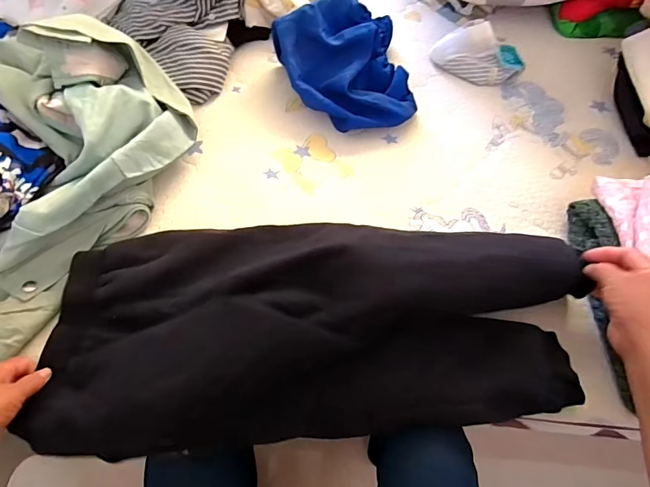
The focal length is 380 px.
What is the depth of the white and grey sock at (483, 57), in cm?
69.0
